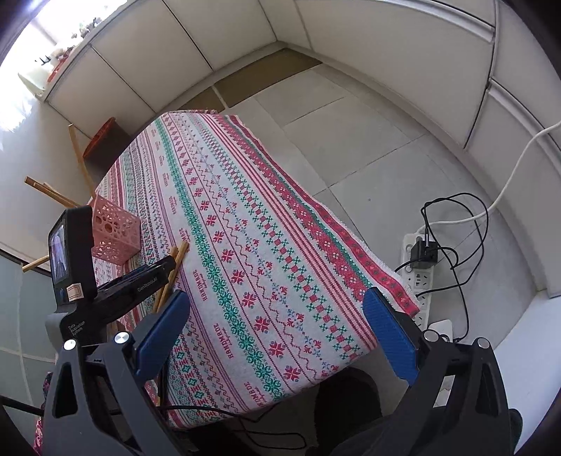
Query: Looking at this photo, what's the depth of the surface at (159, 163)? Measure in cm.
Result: Close to 37.3 centimetres.
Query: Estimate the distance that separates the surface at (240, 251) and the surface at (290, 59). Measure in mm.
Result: Somewhere around 1101 millimetres.
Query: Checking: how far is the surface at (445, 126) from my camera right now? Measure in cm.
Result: About 35.8 centimetres from the camera.
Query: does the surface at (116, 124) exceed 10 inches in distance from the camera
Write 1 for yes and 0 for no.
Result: 1
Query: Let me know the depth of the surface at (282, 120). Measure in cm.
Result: The surface at (282, 120) sits about 67.1 centimetres away.
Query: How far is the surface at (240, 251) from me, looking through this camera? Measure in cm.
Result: The depth is 23.3 centimetres.
